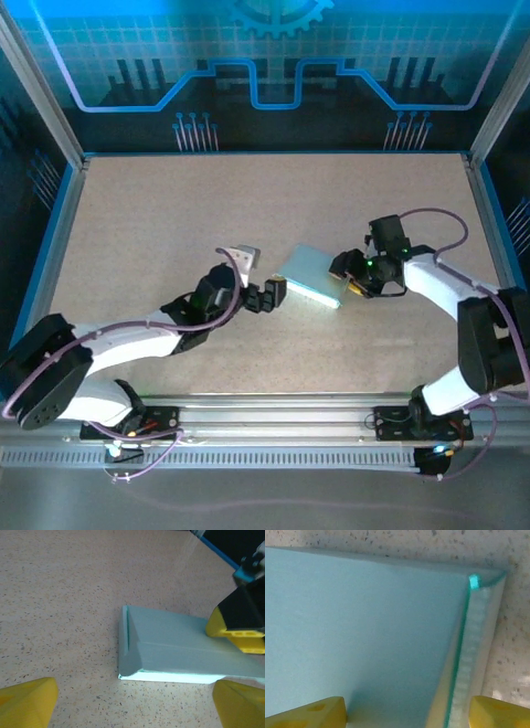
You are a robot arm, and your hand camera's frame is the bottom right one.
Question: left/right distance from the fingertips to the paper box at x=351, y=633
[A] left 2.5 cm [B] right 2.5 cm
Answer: A

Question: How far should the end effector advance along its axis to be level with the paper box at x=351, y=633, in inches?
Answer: 0.9 in

